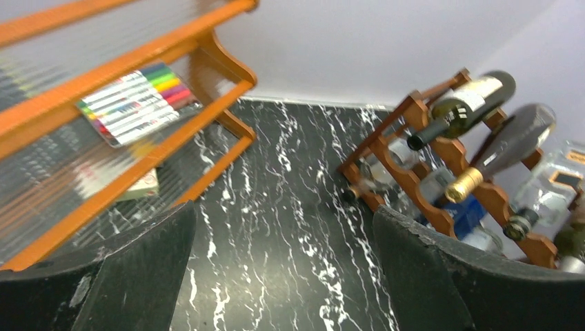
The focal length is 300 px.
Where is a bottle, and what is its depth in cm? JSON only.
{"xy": [465, 106], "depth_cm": 49.1}
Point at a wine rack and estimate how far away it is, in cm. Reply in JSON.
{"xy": [539, 248], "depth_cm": 44.6}
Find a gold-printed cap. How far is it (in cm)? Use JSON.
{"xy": [459, 189], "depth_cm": 43.0}
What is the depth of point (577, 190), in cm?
45.8
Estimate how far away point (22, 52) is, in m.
0.271
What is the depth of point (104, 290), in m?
0.075
